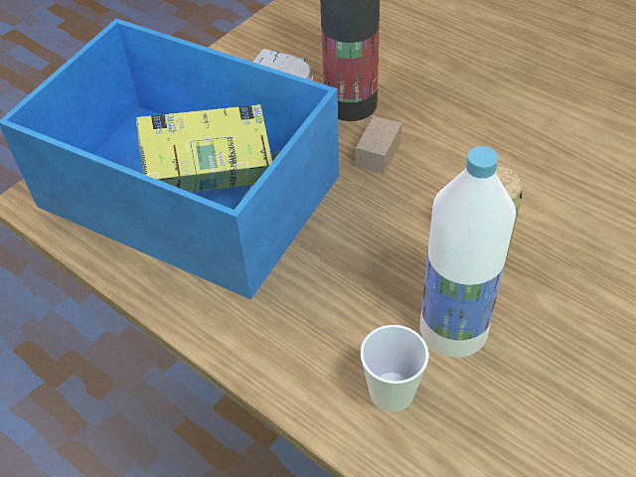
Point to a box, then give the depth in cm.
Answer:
[378, 144], 120.2 cm

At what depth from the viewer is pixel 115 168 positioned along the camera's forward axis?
3.304 ft

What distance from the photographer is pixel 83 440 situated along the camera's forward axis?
1700mm

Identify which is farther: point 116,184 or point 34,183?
point 34,183

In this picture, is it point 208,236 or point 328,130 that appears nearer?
point 208,236

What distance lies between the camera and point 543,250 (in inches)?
43.79

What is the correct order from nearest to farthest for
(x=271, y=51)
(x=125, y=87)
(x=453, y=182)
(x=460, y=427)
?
(x=453, y=182), (x=460, y=427), (x=125, y=87), (x=271, y=51)

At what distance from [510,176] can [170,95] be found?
0.568m

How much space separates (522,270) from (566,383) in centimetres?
17.6

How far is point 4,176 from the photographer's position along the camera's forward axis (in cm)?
222.1

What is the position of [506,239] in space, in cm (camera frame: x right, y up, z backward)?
(20.1, -0.2, -85.2)

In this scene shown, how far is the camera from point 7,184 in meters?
2.200

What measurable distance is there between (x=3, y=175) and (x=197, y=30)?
806mm

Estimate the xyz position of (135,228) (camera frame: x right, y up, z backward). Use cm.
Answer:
(-25.0, 1.4, -109.4)

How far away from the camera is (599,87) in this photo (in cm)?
132.7

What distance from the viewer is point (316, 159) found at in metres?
1.112

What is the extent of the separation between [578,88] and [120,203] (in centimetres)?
77.3

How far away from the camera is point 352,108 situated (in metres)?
1.277
